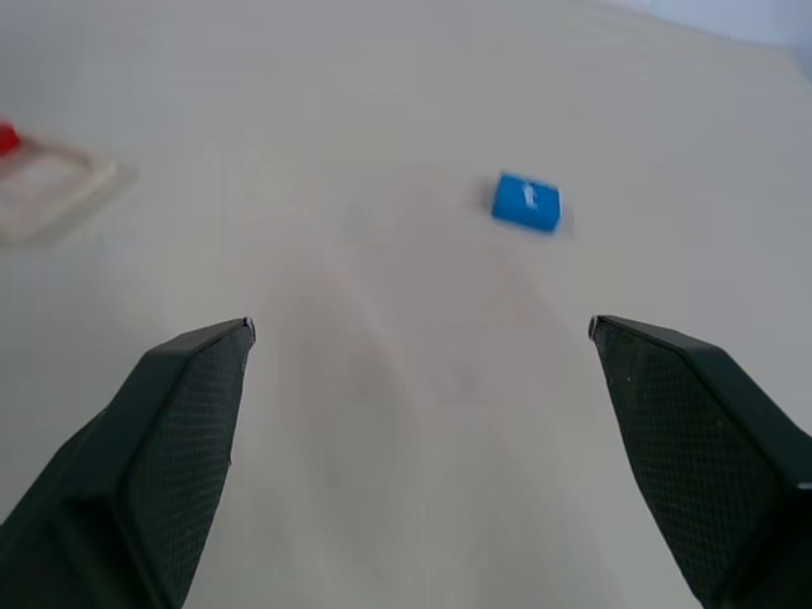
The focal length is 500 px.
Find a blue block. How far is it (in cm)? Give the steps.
Location: (523, 202)
Opposite edges: (496, 194), (561, 212)
Size in the image = sqrt((561 - 496)^2 + (212 - 194)^2) = 67 px
Real size ≈ 3.1 cm
Distance from the camera = focal length * real size / size in the image = 500 * 3.1 / 67 = 23.1 cm
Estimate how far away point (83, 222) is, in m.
0.196
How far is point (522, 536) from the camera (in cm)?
13.6
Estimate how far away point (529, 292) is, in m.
0.210
